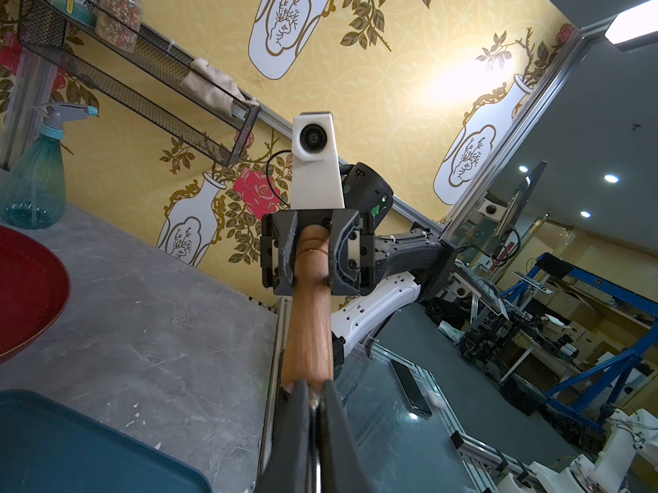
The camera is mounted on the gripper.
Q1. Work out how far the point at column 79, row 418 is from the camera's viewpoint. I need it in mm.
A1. The depth is 300mm.

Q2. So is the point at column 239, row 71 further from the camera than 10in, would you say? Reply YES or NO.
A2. YES

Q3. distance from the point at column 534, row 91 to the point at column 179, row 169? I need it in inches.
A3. Somewhere around 36in.

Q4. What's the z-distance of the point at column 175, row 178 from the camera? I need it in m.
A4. 0.68m from the camera.

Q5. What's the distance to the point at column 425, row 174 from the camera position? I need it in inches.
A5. It's about 30in away.

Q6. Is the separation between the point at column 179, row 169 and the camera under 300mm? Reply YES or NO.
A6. NO

